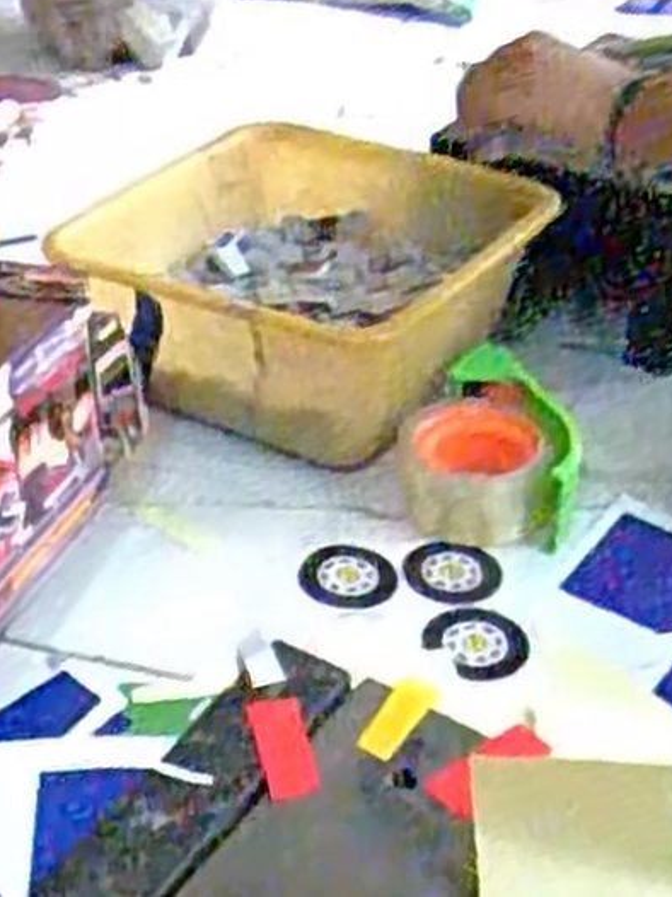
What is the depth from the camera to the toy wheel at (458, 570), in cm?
80.0
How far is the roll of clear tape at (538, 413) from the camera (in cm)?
85.0
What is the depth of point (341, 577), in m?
0.797
